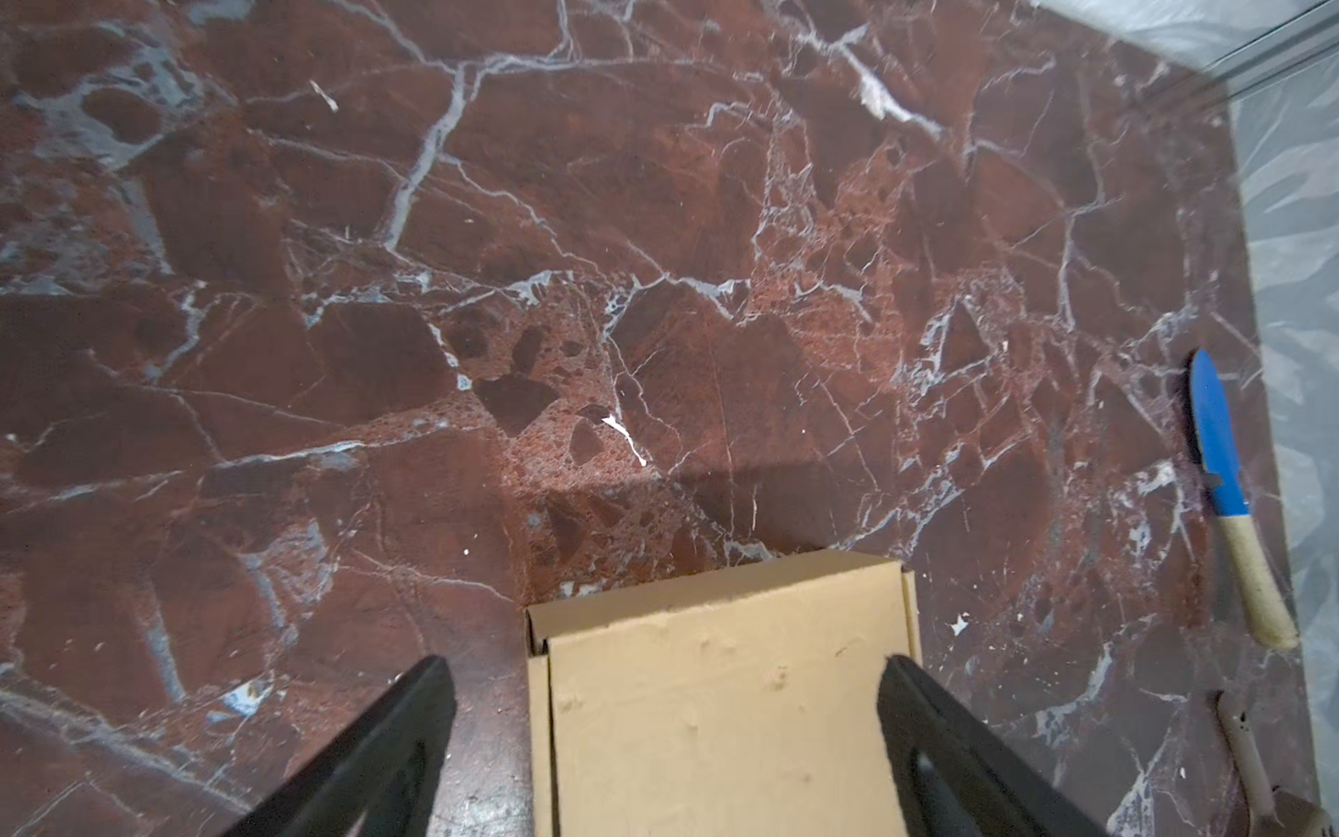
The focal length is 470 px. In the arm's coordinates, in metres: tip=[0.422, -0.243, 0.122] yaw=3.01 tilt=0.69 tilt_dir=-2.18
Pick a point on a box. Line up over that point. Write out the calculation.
Box: at (724, 724)
Spot straight below the gripper: (568, 583)
Gap right in the picture: about 0.048 m
Gap up in the picture: about -0.041 m
Picture right, in the arm's axes = (cos(yaw), sin(yaw)) = (cos(3.01), sin(3.01)) = (-0.991, 0.131)
Picture up, in the arm's axes = (-sin(yaw), cos(yaw)) = (-0.131, -0.991)
Move = gap right * picture right + gap up * picture up = 0.048 * (-0.991, 0.131) + (-0.041) * (-0.131, -0.991) = (-0.042, 0.047) m
Target = tip + move = (0.422, -0.243) + (-0.042, 0.047) = (0.380, -0.196) m
Distance to move = sqrt((-0.042)^2 + 0.047^2) = 0.063 m
Lined up before moving (within 0.02 m)? 0.063 >= 0.02, so no
